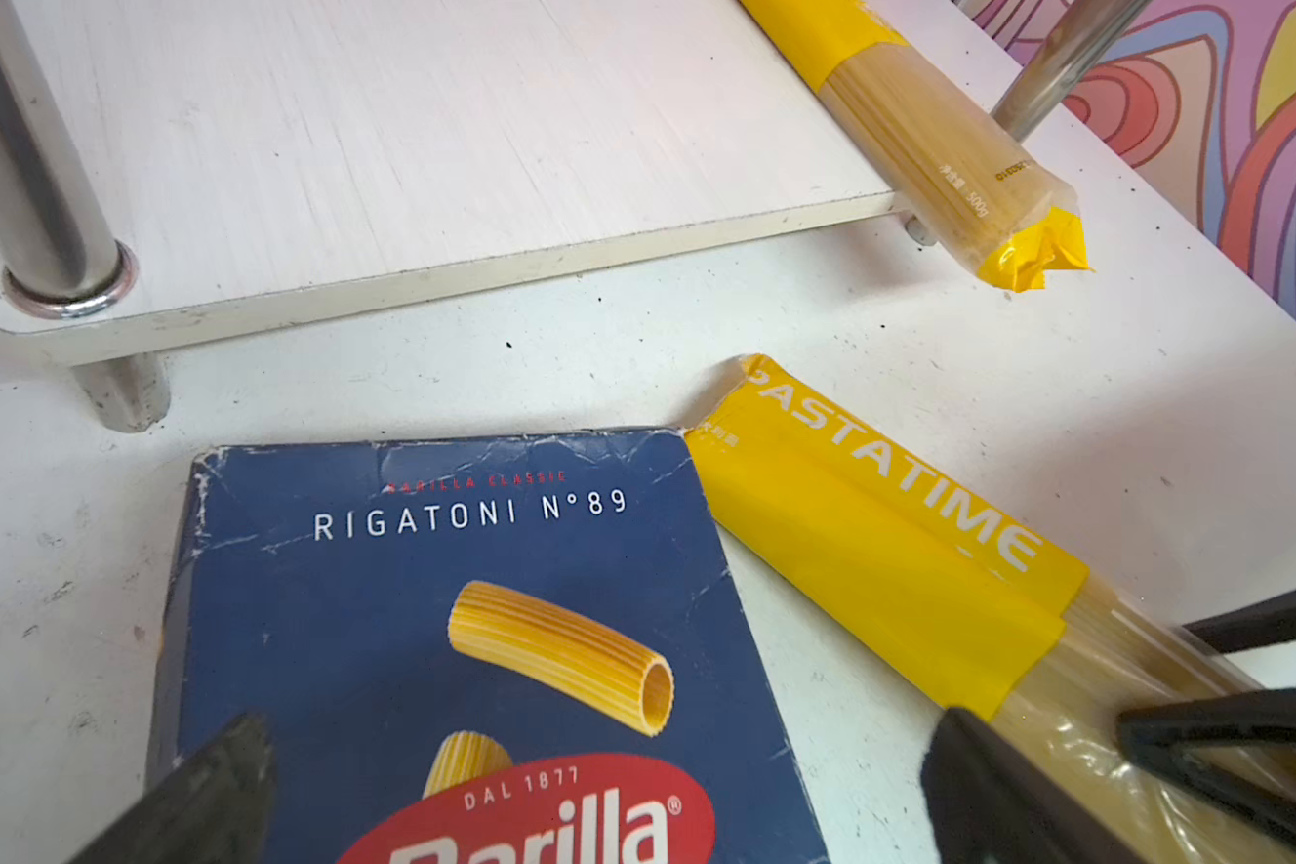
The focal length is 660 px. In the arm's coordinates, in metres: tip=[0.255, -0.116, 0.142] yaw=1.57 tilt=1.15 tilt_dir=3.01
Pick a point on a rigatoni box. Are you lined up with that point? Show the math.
Rigatoni box: at (469, 618)
Where the gripper would land if it went straight down: (505, 820)
Gap right in the image ≈ -0.012 m
Gap up in the image ≈ 0.041 m
Image right, in the arm's axes = (cos(yaw), sin(yaw)) = (cos(1.57), sin(1.57)) = (0.001, 1.000)
Image up, in the arm's axes = (-sin(yaw), cos(yaw)) = (-1.000, 0.001)
Move = gap right × image right + gap up × image up = -0.012 × (0.001, 1.000) + 0.041 × (-1.000, 0.001) = (-0.041, -0.012) m
New position = tip + move = (0.255, -0.116) + (-0.041, -0.012) = (0.214, -0.128) m
Distance to move = √((-0.041)² + (-0.012)²) = 0.043 m
Lined up (within 0.02 m)? 0.043 ≥ 0.02, so no
